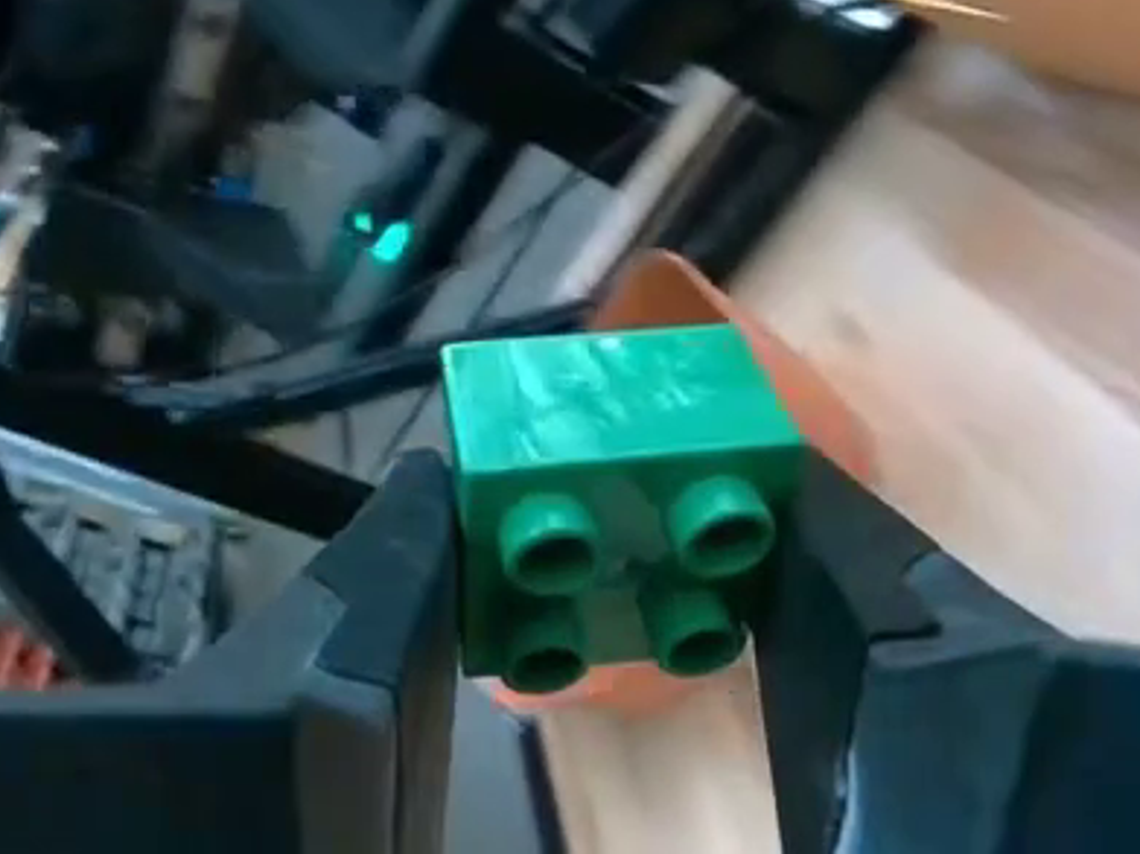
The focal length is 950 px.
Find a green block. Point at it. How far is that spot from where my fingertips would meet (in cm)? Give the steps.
Where the fingertips would meet: pixel (549, 498), depth ≈ 10.9 cm
Green block: pixel (625, 505), depth ≈ 8.8 cm
Ahead = object depth - fingertip depth = 8.8 - 10.9 = -2.1 cm
Right of the fingertips ≈ 0.5 cm
Down from the fingertips ≈ -0.3 cm
Straight-line distance = √(ahead² + right² + down²) = √((-2.1)² + 0.5² + (-0.3)²) = 2.2 cm
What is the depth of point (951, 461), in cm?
36.5
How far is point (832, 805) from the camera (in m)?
0.065
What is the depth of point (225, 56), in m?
0.222
